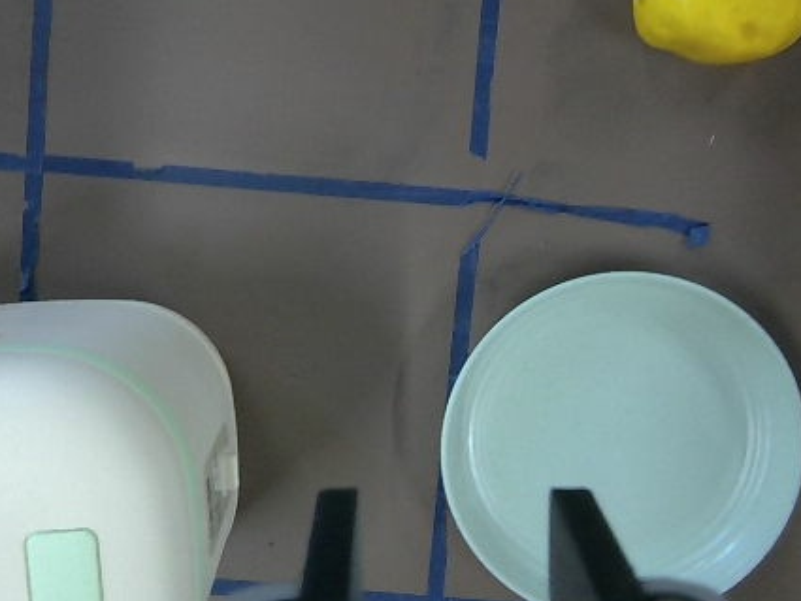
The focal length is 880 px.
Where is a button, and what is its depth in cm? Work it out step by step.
Position in the image: (59, 556)
Endpoints: (30, 592), (100, 586)
Size in the image = √((100 - 30)² + (592 - 586)²) = 70 px
True size ≈ 2.5 cm
Distance = focal length × true size / size in the image = 880 × 2.5 / 70 = 31.4 cm
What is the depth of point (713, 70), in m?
0.49
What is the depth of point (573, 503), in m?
0.15
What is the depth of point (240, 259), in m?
0.50
